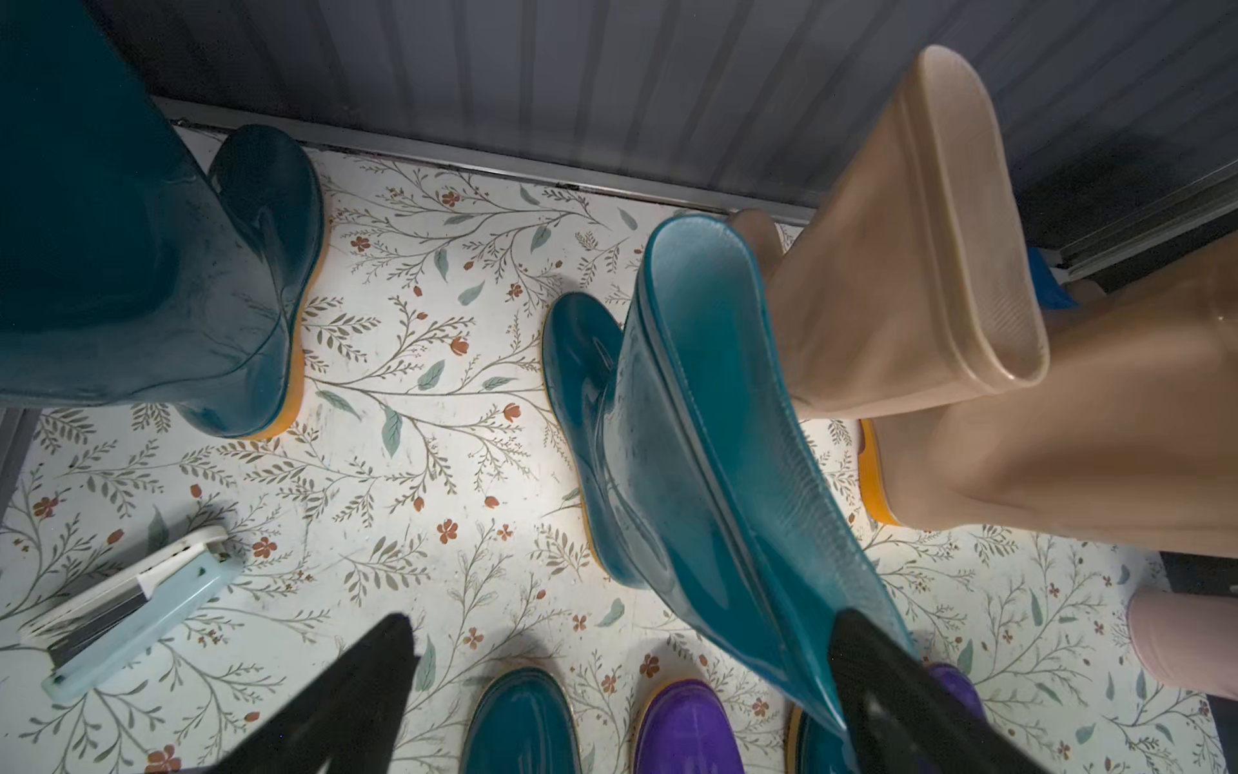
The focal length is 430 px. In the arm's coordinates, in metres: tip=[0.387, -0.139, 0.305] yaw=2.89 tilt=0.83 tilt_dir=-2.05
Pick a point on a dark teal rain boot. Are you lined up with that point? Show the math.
Dark teal rain boot: pixel (522, 732)
Spot straight below the gripper: (536, 567)
Gap right in the image: about -0.007 m
Gap up in the image: about -0.095 m
Image right, in the arm's axes = (cos(yaw), sin(yaw)) = (cos(2.89), sin(2.89)) = (-0.969, 0.249)
Image up, in the arm's axes = (-sin(yaw), cos(yaw)) = (-0.249, -0.969)
Move = gap right * image right + gap up * image up = -0.007 * (-0.969, 0.249) + (-0.095) * (-0.249, -0.969) = (0.030, 0.090) m
Goal = tip + move = (0.387, -0.139) + (0.030, 0.090) = (0.417, -0.049) m
Length of the move = sqrt(0.030^2 + 0.090^2) = 0.095 m
Lined up (within 0.02 m)? 0.095 >= 0.02, so no
